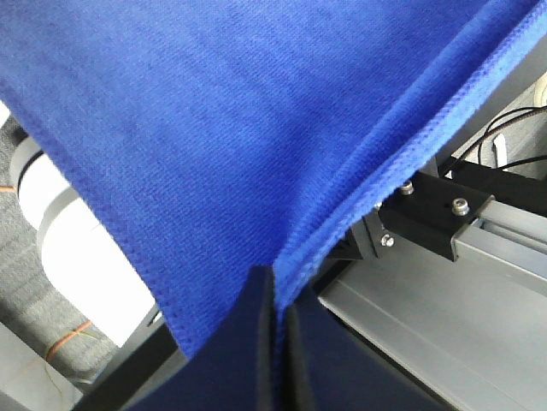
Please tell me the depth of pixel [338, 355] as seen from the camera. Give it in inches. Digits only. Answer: 2.9
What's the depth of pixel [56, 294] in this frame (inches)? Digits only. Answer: 38.8
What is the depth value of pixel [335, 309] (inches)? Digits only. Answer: 14.9
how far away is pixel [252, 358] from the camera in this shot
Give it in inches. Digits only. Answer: 2.9
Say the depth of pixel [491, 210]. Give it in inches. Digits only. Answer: 10.5
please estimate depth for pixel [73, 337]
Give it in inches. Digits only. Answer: 41.0
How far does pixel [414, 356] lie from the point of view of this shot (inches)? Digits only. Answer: 12.8
